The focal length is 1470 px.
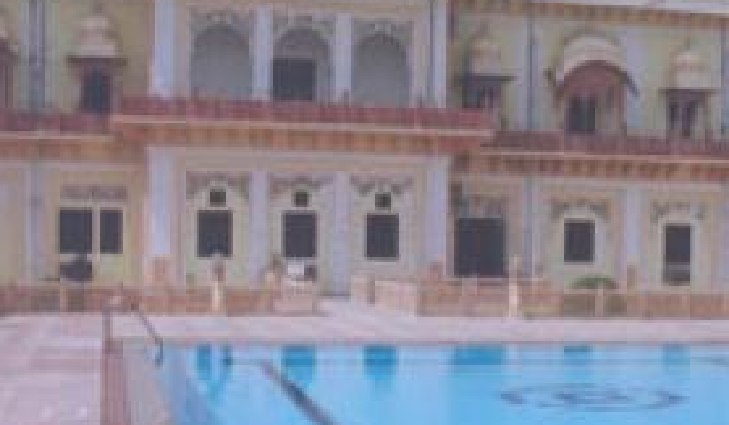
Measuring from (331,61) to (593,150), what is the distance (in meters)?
6.57

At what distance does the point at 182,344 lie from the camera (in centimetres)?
2073

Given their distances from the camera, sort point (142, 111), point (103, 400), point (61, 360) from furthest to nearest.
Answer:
point (142, 111)
point (61, 360)
point (103, 400)

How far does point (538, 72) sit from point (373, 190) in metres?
5.85

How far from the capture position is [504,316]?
26.9 metres

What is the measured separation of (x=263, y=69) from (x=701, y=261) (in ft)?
38.8

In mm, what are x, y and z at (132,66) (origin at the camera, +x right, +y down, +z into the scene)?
(-5305, -3324, 34513)

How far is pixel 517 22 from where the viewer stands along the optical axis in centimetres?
3610

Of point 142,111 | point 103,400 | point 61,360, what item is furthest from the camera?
point 142,111

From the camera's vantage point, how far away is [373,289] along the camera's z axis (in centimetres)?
3016

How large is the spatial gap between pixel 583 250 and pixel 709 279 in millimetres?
3392

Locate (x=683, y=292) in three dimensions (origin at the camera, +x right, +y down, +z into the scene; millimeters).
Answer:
(6222, 1554, 28399)

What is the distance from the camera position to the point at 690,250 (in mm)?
35989

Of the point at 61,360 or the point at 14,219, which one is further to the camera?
the point at 14,219

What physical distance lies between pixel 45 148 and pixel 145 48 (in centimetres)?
347

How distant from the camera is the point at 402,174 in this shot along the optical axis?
1310 inches

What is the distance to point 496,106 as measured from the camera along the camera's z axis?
119 ft

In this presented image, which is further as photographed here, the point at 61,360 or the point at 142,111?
the point at 142,111

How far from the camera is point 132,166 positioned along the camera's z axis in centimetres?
3350

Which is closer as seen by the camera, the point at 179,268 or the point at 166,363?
the point at 166,363

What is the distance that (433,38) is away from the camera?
34.1m

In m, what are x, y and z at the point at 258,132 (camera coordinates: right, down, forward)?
(-2.29, -1.72, 32.28)

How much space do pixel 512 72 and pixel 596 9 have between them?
8.44ft
